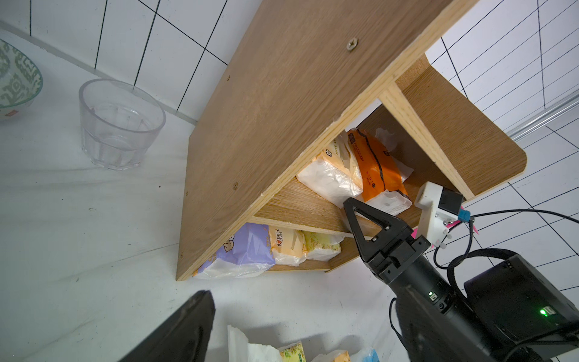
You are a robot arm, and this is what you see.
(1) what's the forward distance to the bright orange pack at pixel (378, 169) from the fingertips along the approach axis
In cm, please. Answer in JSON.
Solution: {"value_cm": 24.8}
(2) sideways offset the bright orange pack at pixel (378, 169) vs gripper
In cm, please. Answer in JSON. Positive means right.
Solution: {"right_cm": 13.5}
